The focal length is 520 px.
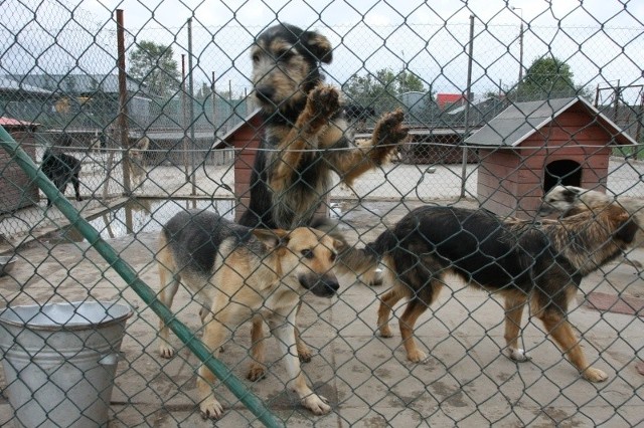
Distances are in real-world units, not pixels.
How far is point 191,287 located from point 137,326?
3.75ft

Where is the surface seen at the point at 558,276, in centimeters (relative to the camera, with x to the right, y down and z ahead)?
(168, 45, 371)

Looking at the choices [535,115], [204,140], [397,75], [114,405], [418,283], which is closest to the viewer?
[397,75]

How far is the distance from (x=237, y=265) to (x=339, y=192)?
865 centimetres

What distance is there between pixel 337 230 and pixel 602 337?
8.82ft

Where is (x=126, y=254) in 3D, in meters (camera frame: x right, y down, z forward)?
(-2.64, 0.55, 7.08)

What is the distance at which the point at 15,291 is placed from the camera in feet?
18.2

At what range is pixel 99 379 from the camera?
2.75 metres

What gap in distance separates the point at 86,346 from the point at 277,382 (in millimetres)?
1509

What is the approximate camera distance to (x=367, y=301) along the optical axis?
5.50 m

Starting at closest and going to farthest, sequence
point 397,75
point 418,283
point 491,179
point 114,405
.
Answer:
1. point 397,75
2. point 114,405
3. point 418,283
4. point 491,179

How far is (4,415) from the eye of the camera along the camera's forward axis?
3.13m

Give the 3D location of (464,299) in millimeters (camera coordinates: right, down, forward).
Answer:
(1494, 903, 5500)

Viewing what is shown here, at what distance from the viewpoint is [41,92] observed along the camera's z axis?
19.3 ft

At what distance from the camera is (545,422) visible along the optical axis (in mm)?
3189

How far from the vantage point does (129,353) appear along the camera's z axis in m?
4.20

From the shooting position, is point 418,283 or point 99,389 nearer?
point 99,389

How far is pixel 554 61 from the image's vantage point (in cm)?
204

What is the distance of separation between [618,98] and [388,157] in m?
1.85

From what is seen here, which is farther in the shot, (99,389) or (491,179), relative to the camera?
(491,179)

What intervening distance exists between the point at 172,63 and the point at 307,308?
114 inches

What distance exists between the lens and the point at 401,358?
4.19m
